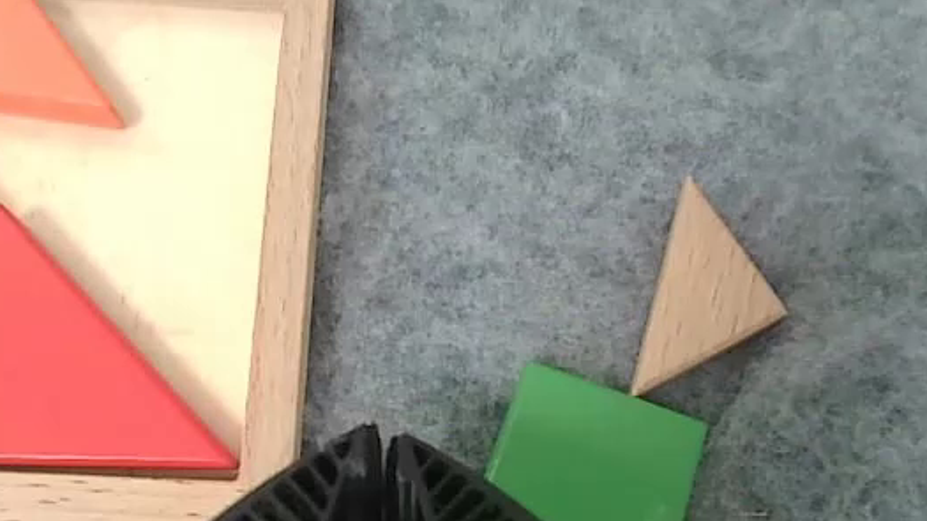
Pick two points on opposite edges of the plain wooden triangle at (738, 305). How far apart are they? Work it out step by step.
Actual span ≈ 2.5 cm
Endpoints: (657, 285), (783, 317)
Span in pixels = sqrt((783 - 657)^2 + (317 - 285)^2) = 130 px
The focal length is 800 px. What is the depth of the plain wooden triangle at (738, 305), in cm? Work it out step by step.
Depth = focal length * actual span / span in pixels = 800 * 2.5 / 130 = 15.4 cm
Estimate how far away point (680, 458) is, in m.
0.148
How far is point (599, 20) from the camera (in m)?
0.183
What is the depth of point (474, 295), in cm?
16.7
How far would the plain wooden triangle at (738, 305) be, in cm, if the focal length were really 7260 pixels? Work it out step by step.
Depth = focal length * actual span / span in pixels = 7260 * 2.5 / 130 = 139.6 cm
